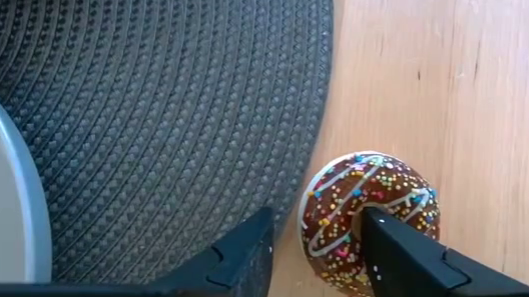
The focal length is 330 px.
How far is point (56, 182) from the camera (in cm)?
11.3
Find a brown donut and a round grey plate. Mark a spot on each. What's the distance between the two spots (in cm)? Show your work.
Brown donut: pixel (366, 179), depth ≈ 10.3 cm
Round grey plate: pixel (8, 220), depth ≈ 10.8 cm
Gap across the image ≈ 12.0 cm
Depth gap = 10.8 − 10.3 = 0.5 cm
Total distance = √(gap across the image² + depth gap²) = √(12.0² + 0.5²) = 12.0 cm
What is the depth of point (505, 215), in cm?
12.6
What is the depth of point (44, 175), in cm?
11.3
